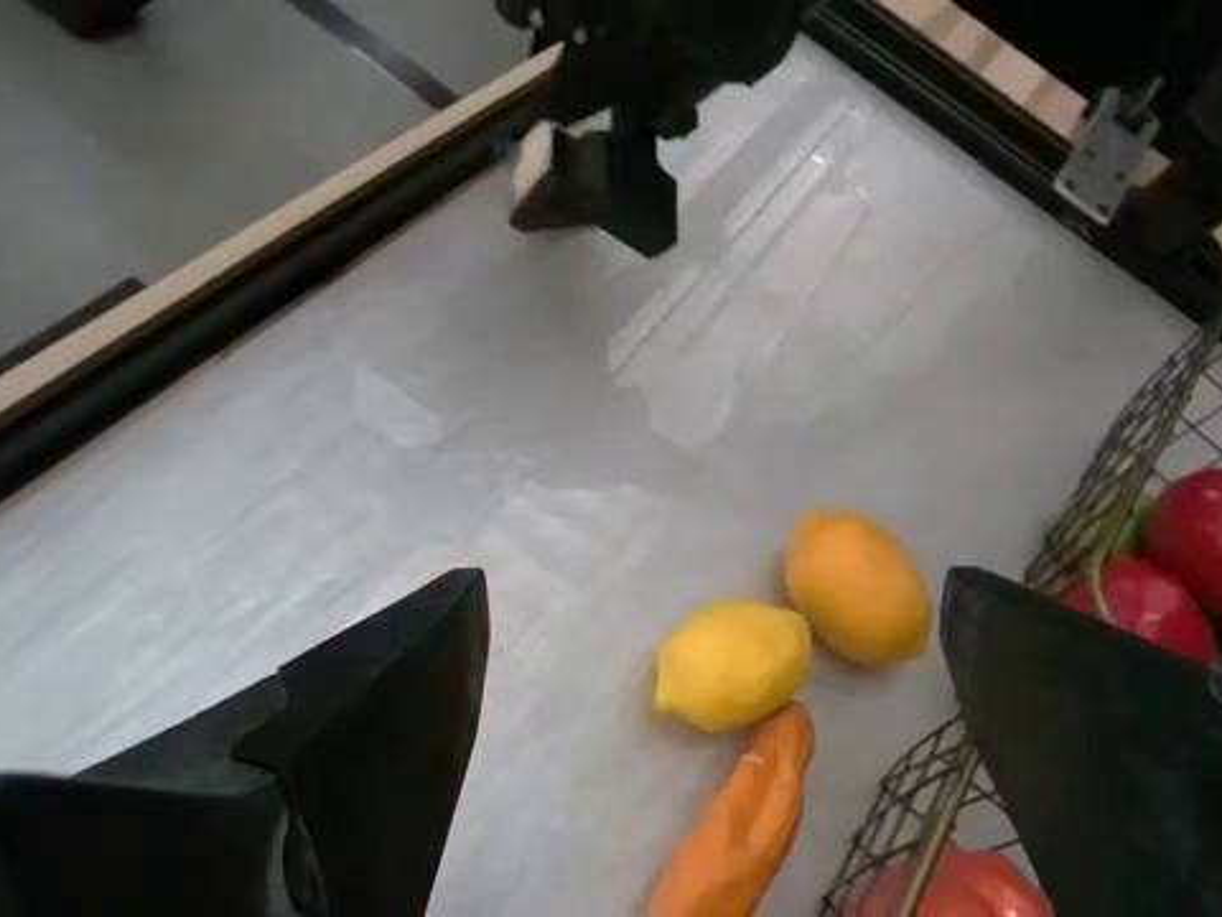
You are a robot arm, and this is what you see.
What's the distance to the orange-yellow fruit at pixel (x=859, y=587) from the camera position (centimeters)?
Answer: around 36.9 cm
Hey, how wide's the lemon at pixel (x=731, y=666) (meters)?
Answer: around 0.065 m
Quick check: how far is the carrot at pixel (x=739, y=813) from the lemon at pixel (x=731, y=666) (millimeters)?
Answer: around 56 mm
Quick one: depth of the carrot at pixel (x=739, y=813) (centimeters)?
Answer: around 31.8 cm
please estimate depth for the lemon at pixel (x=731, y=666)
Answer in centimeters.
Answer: around 33.5 cm
